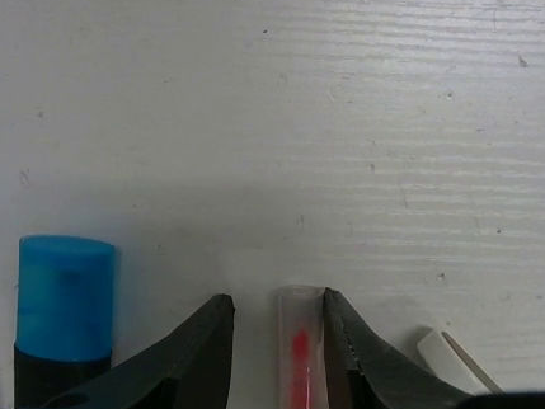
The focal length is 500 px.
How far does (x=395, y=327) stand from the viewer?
149 millimetres

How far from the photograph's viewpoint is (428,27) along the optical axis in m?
0.137

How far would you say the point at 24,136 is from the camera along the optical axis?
0.487 feet

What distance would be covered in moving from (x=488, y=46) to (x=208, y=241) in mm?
95

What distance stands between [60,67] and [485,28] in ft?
0.386

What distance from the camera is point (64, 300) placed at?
14.0cm

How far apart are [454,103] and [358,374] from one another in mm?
87

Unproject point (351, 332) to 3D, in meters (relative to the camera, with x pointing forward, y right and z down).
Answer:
(0.105, 0.017, 0.027)

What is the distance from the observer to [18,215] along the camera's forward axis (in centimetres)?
15.2

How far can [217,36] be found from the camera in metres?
0.141

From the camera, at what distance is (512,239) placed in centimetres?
14.3

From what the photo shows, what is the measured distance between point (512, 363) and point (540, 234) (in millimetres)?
41

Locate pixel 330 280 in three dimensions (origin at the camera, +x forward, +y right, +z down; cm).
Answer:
(14.8, 1.8, 2.3)

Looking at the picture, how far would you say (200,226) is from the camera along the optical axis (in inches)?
5.86

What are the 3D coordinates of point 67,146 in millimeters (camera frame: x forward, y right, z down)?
(148, -59, -16)

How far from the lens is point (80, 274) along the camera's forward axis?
13.9cm

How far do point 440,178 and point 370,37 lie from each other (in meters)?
0.044

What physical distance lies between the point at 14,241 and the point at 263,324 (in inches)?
3.11
